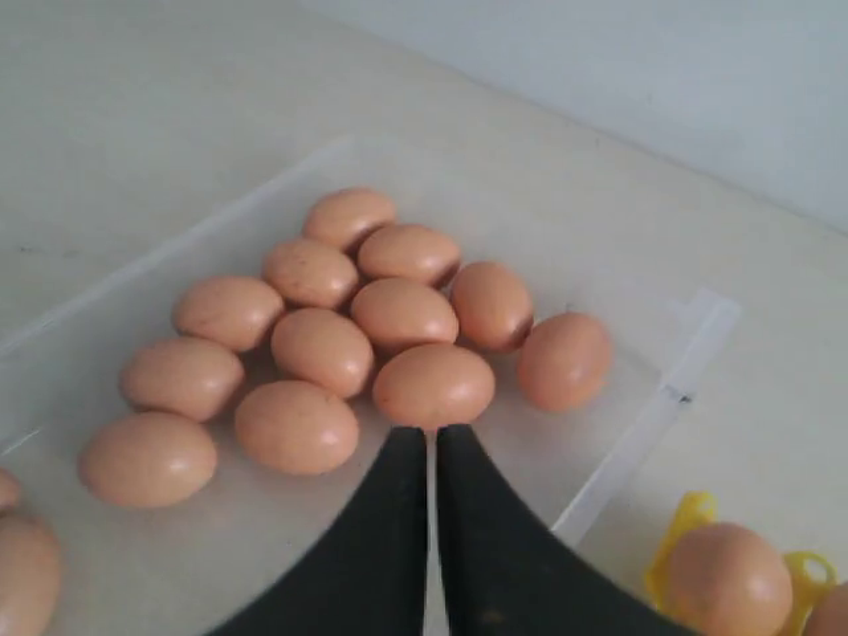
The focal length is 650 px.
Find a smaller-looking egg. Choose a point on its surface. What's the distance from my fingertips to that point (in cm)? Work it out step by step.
Where the fingertips would meet: at (430, 476), depth ≈ 12.0 cm
Smaller-looking egg: at (402, 312), depth ≈ 33.0 cm
Ahead = object depth - fingertip depth = 33.0 - 12.0 = 21.0 cm
Right of the fingertips ≈ -1.2 cm
Down from the fingertips ≈ -2.4 cm
Straight-line distance = sqrt(ahead^2 + right^2 + down^2) = sqrt(21.0^2 + (-1.2)^2 + (-2.4)^2) = 21.2 cm
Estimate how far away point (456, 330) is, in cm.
33.6
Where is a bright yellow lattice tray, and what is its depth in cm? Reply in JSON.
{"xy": [687, 513], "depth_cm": 8.5}
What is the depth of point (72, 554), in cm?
29.4
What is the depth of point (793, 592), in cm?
6.6
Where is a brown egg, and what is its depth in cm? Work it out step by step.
Position in the image: (296, 427)
Opposite edges: (238, 408), (355, 447)
Size in the image = sqrt((355 - 238)^2 + (447 - 408)^2) = 123 px
Physical size ≈ 5.8 cm
Distance from the camera = focal length * physical size / size in the image = 650 * 5.8 / 123 = 30.7 cm
